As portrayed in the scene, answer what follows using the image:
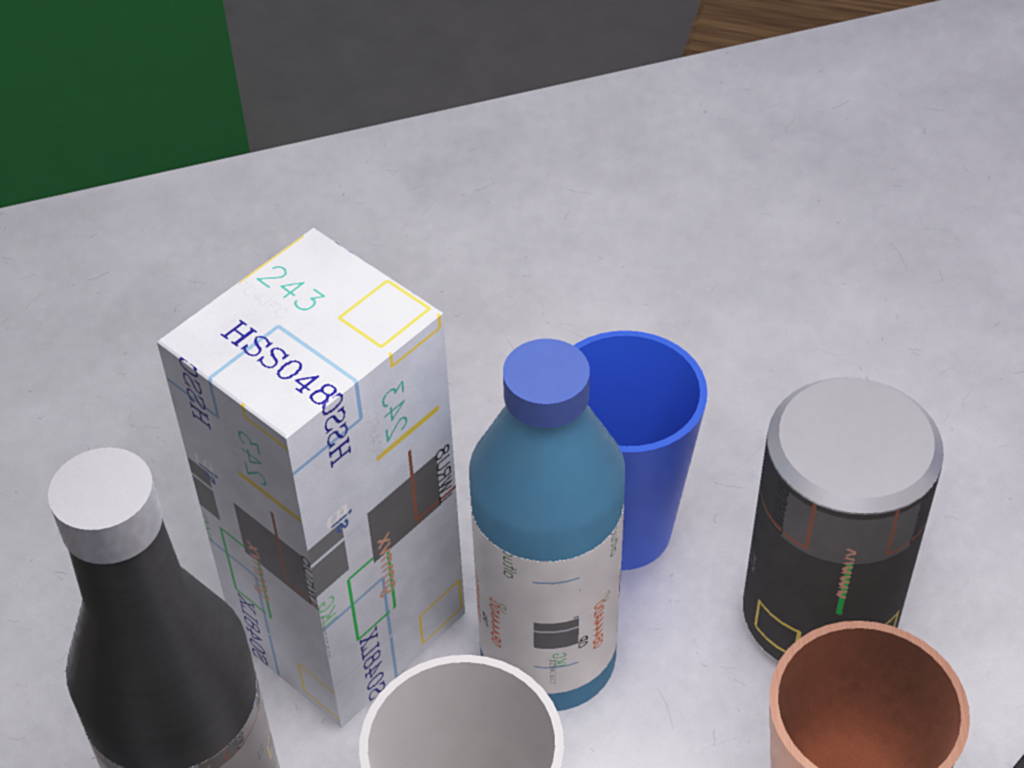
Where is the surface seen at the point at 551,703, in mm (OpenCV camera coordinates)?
(14, 115, 615)

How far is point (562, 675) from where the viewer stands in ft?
2.249

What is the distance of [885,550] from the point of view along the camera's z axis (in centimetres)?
64.4

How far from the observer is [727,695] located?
71.0cm

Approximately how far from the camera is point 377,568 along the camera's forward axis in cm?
65.5

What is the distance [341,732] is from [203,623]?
175 mm

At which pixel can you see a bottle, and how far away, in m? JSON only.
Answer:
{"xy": [150, 632], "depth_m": 0.527}

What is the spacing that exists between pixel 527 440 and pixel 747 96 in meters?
0.426

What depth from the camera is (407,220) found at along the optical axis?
2.953 ft

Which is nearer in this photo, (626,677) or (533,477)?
(533,477)

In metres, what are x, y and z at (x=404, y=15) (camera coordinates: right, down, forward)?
(-0.148, -0.507, 2.350)

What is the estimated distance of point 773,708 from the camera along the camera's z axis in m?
0.591

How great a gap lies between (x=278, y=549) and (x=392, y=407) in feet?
0.240

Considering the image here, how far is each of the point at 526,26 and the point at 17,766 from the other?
1.770 meters

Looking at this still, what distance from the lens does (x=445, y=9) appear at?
2.357 meters

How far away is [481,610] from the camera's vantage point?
2.233 feet

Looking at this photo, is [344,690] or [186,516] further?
[186,516]

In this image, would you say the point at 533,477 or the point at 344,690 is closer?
the point at 533,477
